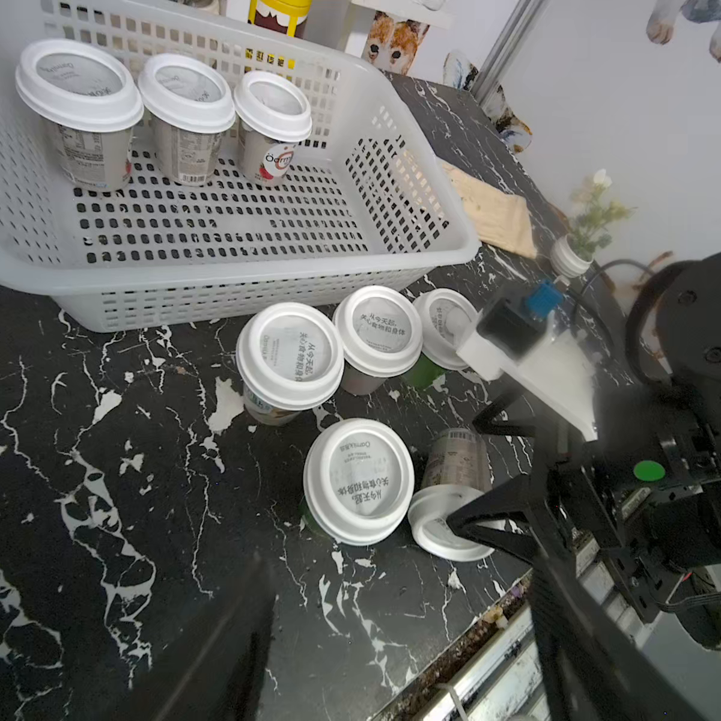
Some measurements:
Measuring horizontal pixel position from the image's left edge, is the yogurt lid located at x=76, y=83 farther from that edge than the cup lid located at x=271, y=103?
no
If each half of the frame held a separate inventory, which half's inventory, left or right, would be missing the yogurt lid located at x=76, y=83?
right
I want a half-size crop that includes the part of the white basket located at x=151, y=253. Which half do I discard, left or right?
right
